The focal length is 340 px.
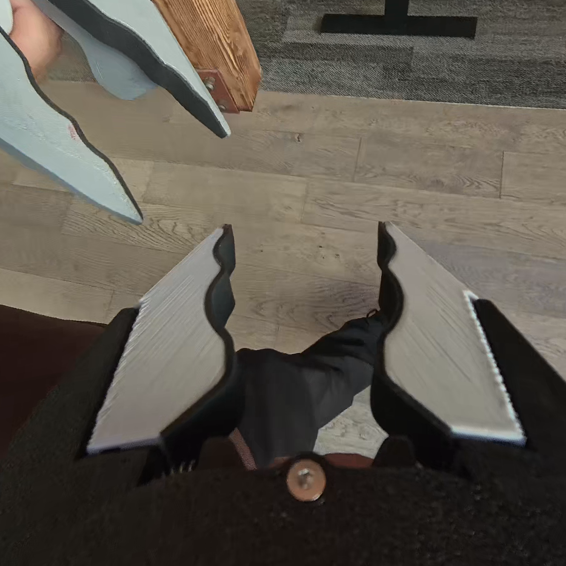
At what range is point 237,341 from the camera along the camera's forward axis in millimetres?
1092

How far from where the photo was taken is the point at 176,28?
37.34 inches

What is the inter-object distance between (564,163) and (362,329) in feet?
2.797

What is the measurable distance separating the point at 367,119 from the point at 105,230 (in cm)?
101.5

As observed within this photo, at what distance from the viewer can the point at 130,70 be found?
17.7 cm

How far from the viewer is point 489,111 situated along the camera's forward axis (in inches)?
40.80

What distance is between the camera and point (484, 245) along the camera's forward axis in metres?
0.962

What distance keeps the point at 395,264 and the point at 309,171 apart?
3.624 feet

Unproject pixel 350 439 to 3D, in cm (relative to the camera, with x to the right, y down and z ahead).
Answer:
(19.1, 42.7, 96.0)

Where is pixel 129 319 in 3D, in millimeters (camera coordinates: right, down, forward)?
(-38, 9, 90)

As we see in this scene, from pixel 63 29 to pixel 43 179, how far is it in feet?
4.987

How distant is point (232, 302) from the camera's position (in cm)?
10.8

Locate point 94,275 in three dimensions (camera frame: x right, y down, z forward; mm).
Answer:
(-656, -32, 1263)

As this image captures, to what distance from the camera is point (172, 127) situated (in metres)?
1.314

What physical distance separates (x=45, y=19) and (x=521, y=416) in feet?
0.787

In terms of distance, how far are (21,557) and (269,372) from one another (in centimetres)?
32.2

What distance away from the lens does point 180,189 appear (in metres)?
1.250

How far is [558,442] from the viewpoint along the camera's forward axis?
0.059 metres
